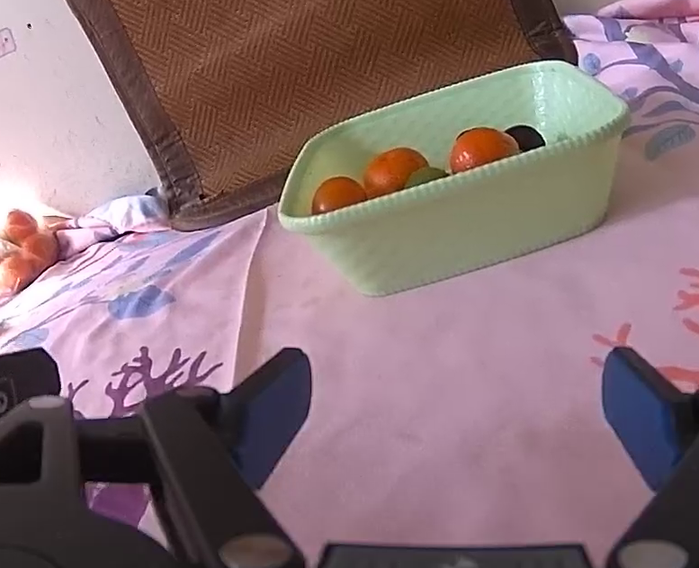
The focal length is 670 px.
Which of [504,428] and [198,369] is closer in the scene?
[504,428]

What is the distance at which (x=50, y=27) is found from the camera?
559mm

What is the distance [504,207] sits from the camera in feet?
0.952

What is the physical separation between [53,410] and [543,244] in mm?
258

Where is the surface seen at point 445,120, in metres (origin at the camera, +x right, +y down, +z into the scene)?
(0.062, -0.107, 0.428)

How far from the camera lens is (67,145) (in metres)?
0.616

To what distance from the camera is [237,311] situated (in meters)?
0.372

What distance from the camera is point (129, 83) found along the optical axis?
22.79 inches

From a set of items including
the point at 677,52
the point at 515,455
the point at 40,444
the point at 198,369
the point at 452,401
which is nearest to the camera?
the point at 40,444

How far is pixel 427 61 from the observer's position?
0.559 meters

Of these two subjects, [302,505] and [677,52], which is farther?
[677,52]

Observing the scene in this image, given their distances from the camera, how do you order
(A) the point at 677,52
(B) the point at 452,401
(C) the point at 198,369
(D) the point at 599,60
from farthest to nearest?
(D) the point at 599,60, (A) the point at 677,52, (C) the point at 198,369, (B) the point at 452,401

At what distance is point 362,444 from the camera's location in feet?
0.798

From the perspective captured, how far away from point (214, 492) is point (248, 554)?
0.040 ft

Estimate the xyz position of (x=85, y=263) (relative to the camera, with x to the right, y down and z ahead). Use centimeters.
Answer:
(-24.2, -1.4, 58.1)

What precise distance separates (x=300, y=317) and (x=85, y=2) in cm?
39.8

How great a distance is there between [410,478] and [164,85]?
0.470 meters

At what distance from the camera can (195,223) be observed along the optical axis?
21.59 inches

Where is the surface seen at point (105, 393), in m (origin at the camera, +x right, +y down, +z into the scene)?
(-0.132, 0.061, 0.343)

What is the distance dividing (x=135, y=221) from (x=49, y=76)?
0.167 metres

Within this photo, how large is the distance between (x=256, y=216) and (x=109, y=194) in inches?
9.46

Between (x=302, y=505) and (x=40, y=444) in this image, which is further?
(x=302, y=505)

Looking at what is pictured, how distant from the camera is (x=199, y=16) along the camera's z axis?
548 mm
